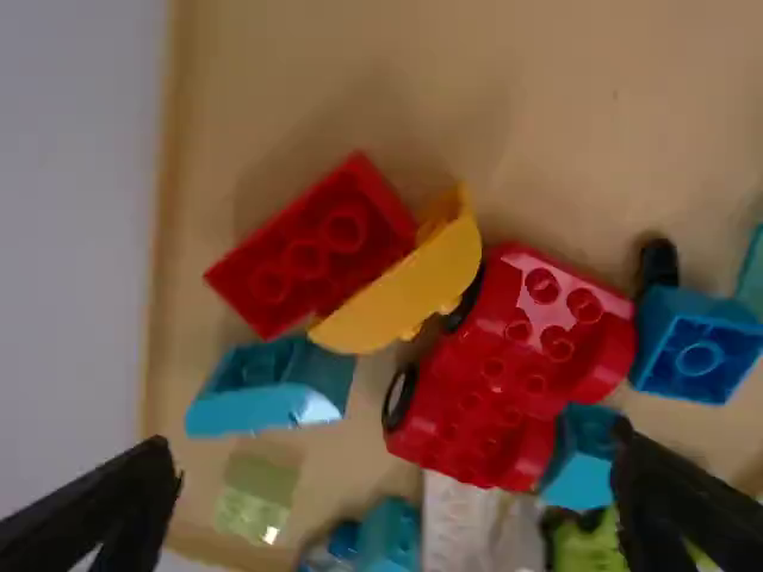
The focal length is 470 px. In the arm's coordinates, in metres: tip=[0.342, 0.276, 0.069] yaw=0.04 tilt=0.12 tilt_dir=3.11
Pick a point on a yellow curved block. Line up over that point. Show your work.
Yellow curved block: at (407, 280)
Going straight down, the gripper lands at: (415, 322)
Gap right in the image: about -0.002 m
Gap up in the image: about 0.014 m
Image right, in the arm's axes = (cos(yaw), sin(yaw)) = (cos(0.04), sin(0.04)) = (0.999, 0.040)
Image up, in the arm's axes = (-sin(yaw), cos(yaw)) = (-0.040, 0.999)
Move = gap right * image right + gap up * image up = -0.002 * (0.999, 0.040) + 0.014 * (-0.040, 0.999) = (-0.003, 0.014) m
Goal = tip + move = (0.342, 0.276) + (-0.003, 0.014) = (0.339, 0.290) m
Length of the move = sqrt((-0.003)^2 + 0.014^2) = 0.014 m
Lined up to begin with (within 0.02 m)? 0.014 < 0.02, so yes
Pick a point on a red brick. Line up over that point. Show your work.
Red brick: at (316, 248)
Going straight down, the gripper lands at: (415, 322)
Gap right in the image: about -0.031 m
Gap up in the image: about 0.022 m
Image right, in the arm's axes = (cos(yaw), sin(yaw)) = (cos(0.04), sin(0.04)) = (0.999, 0.040)
Image up, in the arm's axes = (-sin(yaw), cos(yaw)) = (-0.040, 0.999)
Move = gap right * image right + gap up * image up = -0.031 * (0.999, 0.040) + 0.022 * (-0.040, 0.999) = (-0.032, 0.021) m
Goal = tip + move = (0.342, 0.276) + (-0.032, 0.021) = (0.310, 0.297) m
Length of the move = sqrt((-0.032)^2 + 0.021^2) = 0.038 m
Lined up to begin with (within 0.02 m)? 0.038 >= 0.02, so no
